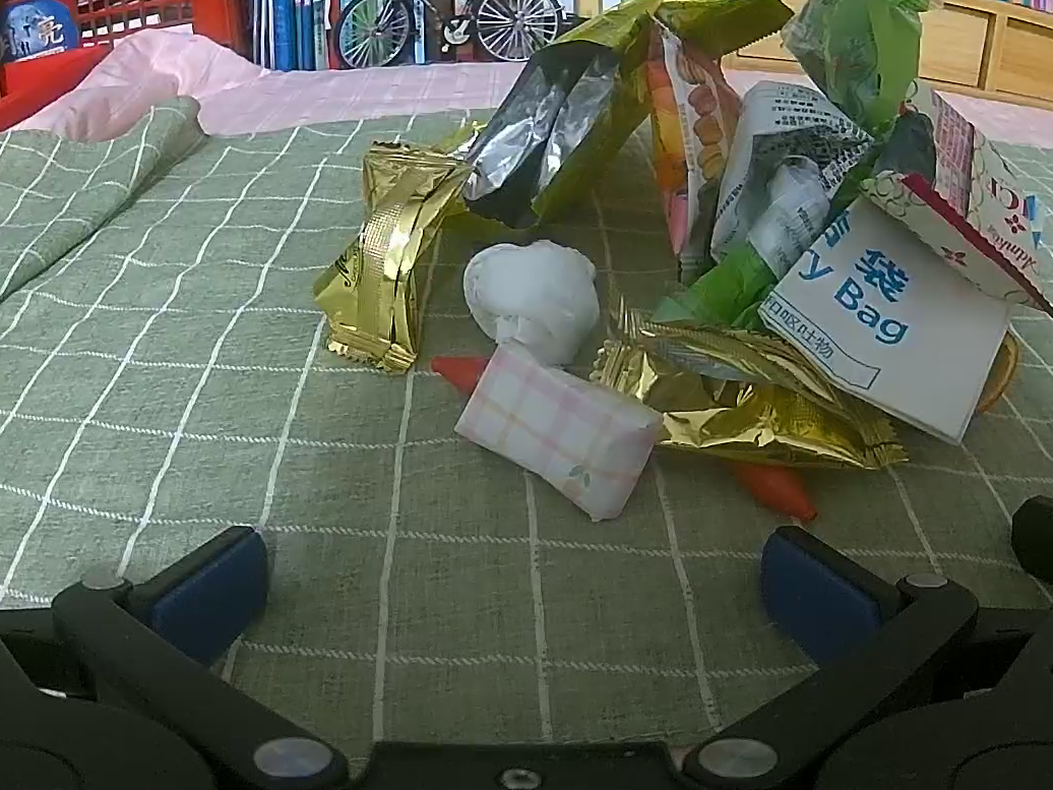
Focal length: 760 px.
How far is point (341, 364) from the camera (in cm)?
21.1
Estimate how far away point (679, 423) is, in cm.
16.6
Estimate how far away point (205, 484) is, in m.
0.171
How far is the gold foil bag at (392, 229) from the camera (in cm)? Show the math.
Physical span ≈ 6.5 cm
Endpoints: (353, 358), (417, 148)
Span in the image = √((417 − 353)² + (358 − 148)²) = 220 px
Distance from the camera = focal length × physical span / span in the image = 760 × 6.5 / 220 = 22.5 cm
